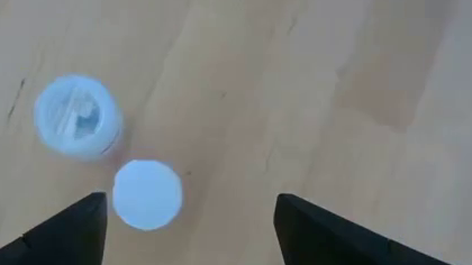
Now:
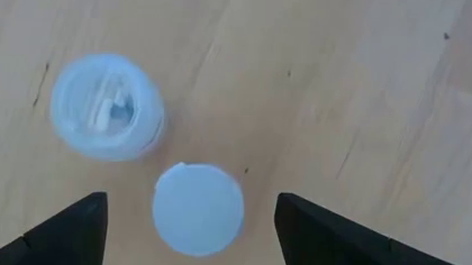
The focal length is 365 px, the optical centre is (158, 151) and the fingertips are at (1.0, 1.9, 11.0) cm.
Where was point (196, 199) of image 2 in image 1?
[146, 187]
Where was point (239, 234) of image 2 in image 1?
[180, 218]
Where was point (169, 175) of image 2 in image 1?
[124, 170]
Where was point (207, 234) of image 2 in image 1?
[154, 214]
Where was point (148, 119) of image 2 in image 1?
[109, 129]
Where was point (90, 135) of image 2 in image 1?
[60, 140]
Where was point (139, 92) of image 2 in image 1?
[104, 106]
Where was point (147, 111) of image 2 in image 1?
[109, 122]
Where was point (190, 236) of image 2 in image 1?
[141, 216]
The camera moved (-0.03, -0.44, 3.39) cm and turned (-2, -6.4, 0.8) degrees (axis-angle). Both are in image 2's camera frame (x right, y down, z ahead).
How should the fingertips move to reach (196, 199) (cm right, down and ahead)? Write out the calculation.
Match in image 1: (146, 187)
Lens distortion: small
Corrected for the turn = (146, 187) rotated by (2, 6.4, -0.8) degrees = (187, 174)
Disparity in y = 174 − 199 = -25 px
Pixels from centre = 174 − 151 = 23 px
Depth = (focal length × move down − pixels from centre × move ahead) / disparity = (365 × (-0.44) − 23 × 3.39) / (-25) = (-160.6 − 77.97) / (-25) = -238.57 / (-25) = 9.5 cm
Right of the camera = (x − centre x) × depth / focal length = (196 − 158) × 9.5 / 365 = 1.0 cm
Down from the camera = (y − centre y) × depth / focal length = (199 − 151) × 9.5 / 365 = 1.2 cm
Offset = (right, down, depth) − fingertips = (1.0, 1.2, 9.5) − (1.0, 1.9, 11.0) = (0.0, -0.7, -1.5) cm
Would the fingertips close on that exact spot? maybe
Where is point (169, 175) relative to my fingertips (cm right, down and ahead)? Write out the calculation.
Match in image 1: (124, 170)
Lens distortion: small
Corrected for the turn = (124, 170) rotated by (2, 6.4, -0.8) degrees = (165, 157)
Disparity in y = 157 − 175 = -18 px
Pixels from centre = 157 − 151 = 6 px
Depth = (focal length × move down − pixels from centre × move ahead) / disparity = (365 × (-0.44) − 6 × 3.39) / (-18) = (-160.6 − 20.34) / (-18) = -180.94 / (-18) = 10.1 cm
Right of the camera = (x − centre x) × depth / focal length = (169 − 158) × 10.1 / 365 = 0.3 cm
Down from the camera = (y − centre y) × depth / focal length = (175 − 151) × 10.1 / 365 = 0.7 cm
Offset = (right, down, depth) − fingertips = (0.3, 0.7, 10.1) − (1.0, 1.9, 11.0) = (-0.7, -1.2, -0.9) cm
Would the fingertips close on that exact spot? maybe
